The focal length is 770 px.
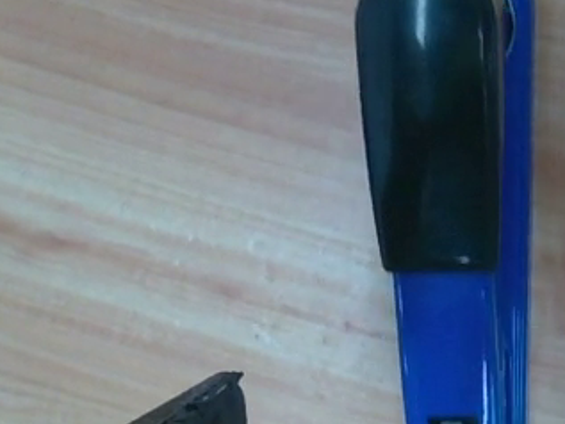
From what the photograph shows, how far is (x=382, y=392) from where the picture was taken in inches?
9.02

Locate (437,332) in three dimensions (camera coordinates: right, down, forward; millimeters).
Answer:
(35, 27, 171)

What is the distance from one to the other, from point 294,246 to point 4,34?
100mm

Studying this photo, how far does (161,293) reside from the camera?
246 millimetres

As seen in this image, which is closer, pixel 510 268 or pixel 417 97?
pixel 417 97

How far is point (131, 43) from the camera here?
9.14 inches

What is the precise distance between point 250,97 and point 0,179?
83 mm

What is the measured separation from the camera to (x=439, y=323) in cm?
17.0

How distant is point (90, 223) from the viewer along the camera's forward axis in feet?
0.815

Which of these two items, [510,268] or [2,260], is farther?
[2,260]

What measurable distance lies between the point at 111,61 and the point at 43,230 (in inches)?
2.23

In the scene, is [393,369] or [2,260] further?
[2,260]

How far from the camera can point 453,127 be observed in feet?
0.487

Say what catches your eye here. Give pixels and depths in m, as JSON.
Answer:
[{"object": "blue stapler", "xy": [455, 275], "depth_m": 0.164}]

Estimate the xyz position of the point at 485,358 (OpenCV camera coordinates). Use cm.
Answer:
(4.6, 3.4, 17.1)

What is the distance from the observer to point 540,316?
0.208m

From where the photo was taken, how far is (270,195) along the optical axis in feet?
0.748

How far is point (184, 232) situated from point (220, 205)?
0.014 meters
